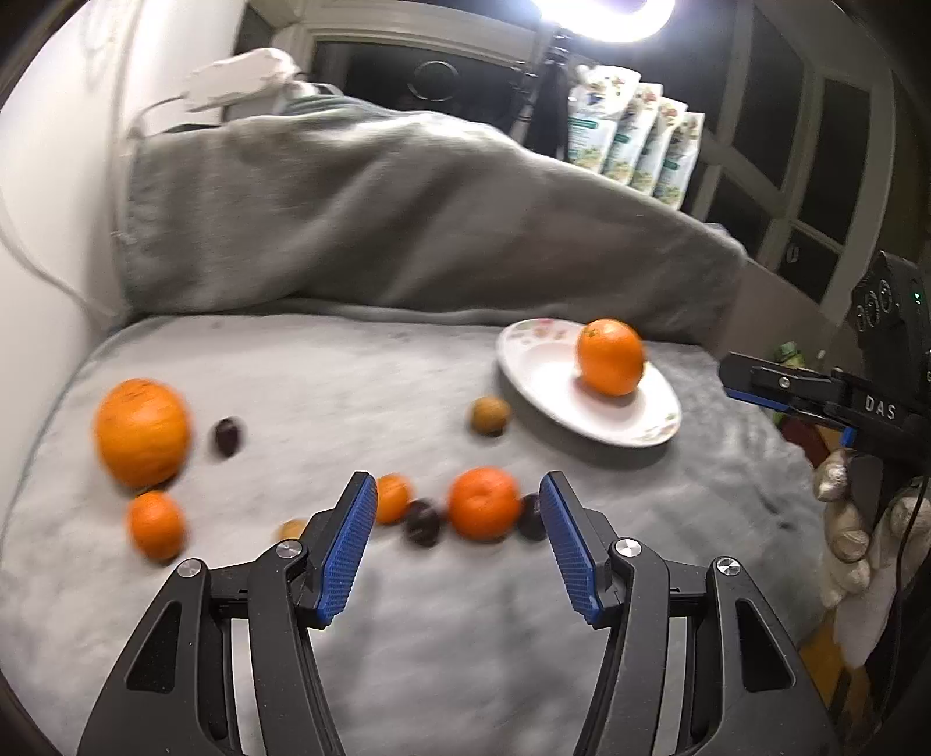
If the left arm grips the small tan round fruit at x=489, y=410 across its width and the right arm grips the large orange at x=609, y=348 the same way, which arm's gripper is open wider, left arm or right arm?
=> Right arm.
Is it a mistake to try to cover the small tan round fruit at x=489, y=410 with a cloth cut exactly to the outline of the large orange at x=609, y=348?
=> No.
